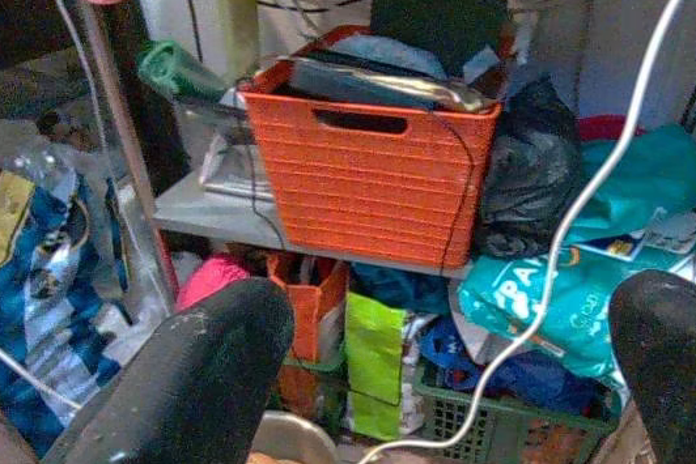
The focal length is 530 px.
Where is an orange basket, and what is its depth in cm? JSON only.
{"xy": [373, 182], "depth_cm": 61.6}
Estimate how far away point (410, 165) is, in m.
0.589
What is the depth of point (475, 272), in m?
0.656
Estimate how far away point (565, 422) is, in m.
0.792
